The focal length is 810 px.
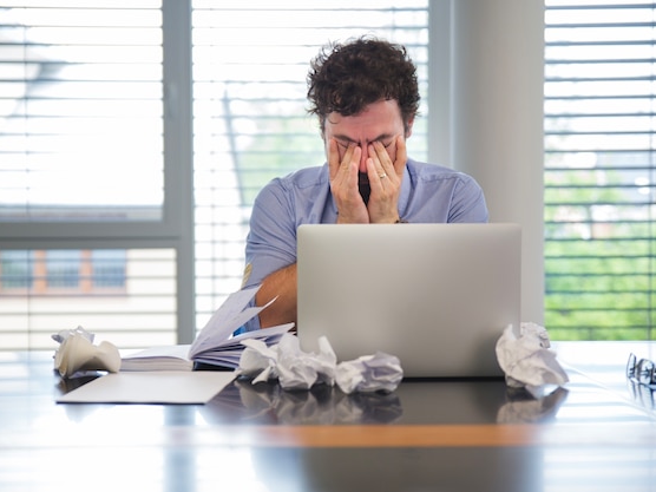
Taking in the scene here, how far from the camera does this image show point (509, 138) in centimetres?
277

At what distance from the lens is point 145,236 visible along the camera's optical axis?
3.09 m

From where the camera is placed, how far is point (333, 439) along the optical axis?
80 centimetres

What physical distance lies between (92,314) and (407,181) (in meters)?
1.58

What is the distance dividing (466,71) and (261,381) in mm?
1969

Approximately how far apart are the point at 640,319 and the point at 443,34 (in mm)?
1369

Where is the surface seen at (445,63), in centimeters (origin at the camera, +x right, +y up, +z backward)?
(45, 71, -314)

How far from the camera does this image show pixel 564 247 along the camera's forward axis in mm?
3172

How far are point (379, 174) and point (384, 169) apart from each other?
20 mm

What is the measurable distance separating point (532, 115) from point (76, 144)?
1694mm

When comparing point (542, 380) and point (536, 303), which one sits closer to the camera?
point (542, 380)

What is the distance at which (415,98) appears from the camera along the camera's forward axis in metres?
1.98

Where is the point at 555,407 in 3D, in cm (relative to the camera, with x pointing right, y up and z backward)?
(27, -19, -97)

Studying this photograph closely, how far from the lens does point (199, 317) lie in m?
3.15

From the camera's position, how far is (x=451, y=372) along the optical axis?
1.12 metres

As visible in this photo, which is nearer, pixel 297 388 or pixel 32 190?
pixel 297 388

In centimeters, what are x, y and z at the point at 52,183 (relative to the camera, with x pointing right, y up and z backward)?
(-105, 24, -308)

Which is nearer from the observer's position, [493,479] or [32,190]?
[493,479]

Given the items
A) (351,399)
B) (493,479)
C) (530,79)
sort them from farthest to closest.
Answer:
1. (530,79)
2. (351,399)
3. (493,479)

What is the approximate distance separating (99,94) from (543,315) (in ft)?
6.02

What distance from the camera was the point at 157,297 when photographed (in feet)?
10.3

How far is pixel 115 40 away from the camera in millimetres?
3053

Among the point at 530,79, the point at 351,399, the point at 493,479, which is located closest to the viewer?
the point at 493,479
